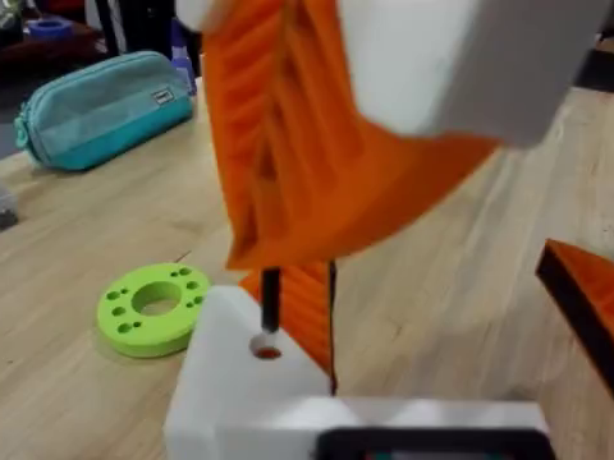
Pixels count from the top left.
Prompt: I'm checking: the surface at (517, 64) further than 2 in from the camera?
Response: yes

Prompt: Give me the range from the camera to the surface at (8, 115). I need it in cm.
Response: 245.5 cm

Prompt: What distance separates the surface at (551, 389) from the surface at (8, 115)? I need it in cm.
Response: 281.4 cm

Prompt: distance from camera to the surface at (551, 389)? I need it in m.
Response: 0.327 m

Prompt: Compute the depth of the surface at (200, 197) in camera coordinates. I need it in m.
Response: 0.527 m

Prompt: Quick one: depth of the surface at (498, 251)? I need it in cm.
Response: 45.1 cm

